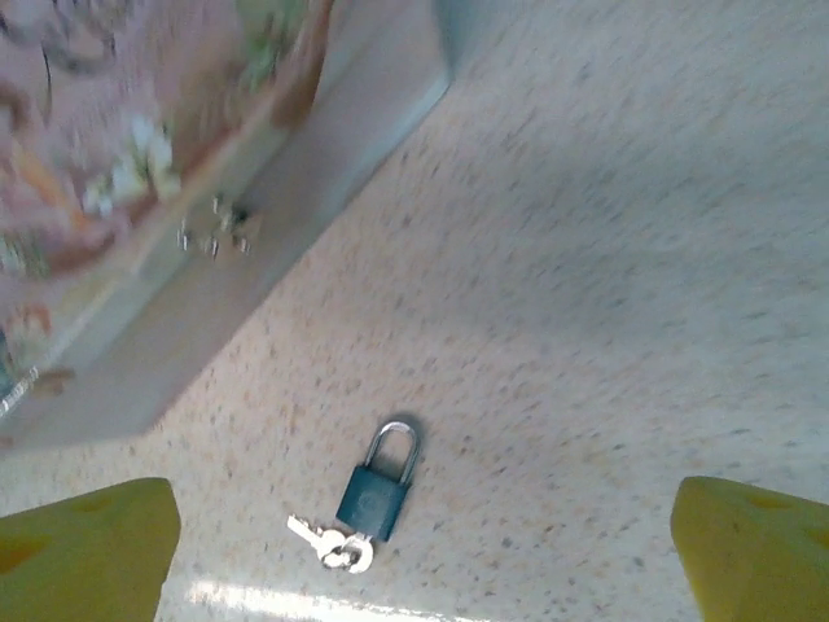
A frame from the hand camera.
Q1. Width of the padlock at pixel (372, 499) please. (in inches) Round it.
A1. 1 inch.

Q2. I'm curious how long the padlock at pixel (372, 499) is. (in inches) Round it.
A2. 2 inches.

